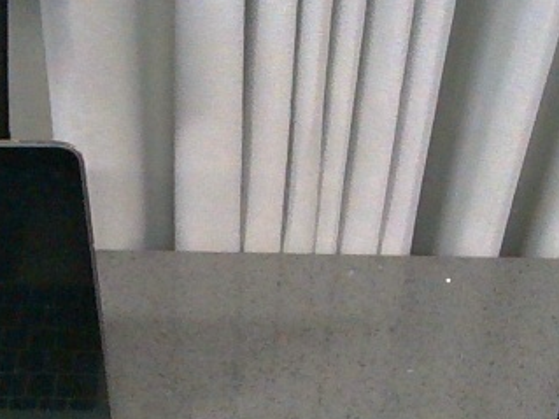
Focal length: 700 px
Input: Does the surface at <533, 391> or the surface at <533, 241> sit farther from the camera?
Output: the surface at <533, 241>
Input: Guess how far the surface at <51, 71> is from the lens. (in m)
Output: 0.543 meters
Input: Give the 3D distance separating the surface at <533, 241> and the surface at <23, 188>. (in m)
Output: 0.509 meters
Input: Give the depth of the surface at <79, 62> relative to the camera. (in m)
Output: 0.527 meters
Input: Give an estimate of the distance between the surface at <412, 85> and the surface at <51, 71>. (in m)
Output: 0.283 meters
Input: Can you measure the surface at <533, 391> to the surface at <107, 232>? (in m)
Output: 0.364 meters
Input: Estimate the camera's range to the surface at <412, 85>. (in m)
Output: 0.558 meters
